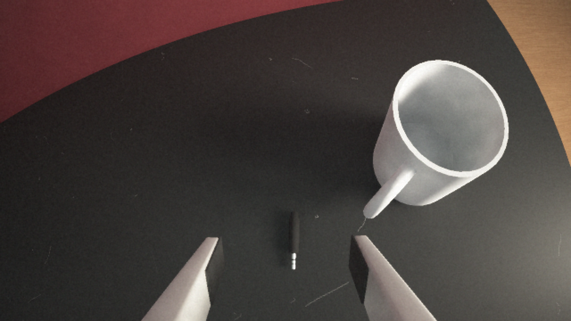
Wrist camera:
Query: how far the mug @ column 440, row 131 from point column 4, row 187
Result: About 614 mm.
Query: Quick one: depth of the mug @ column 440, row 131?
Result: About 246 mm.
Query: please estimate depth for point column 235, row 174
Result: About 272 mm.
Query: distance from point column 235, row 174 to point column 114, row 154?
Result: About 155 mm.
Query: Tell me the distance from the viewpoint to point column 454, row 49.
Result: About 279 mm.
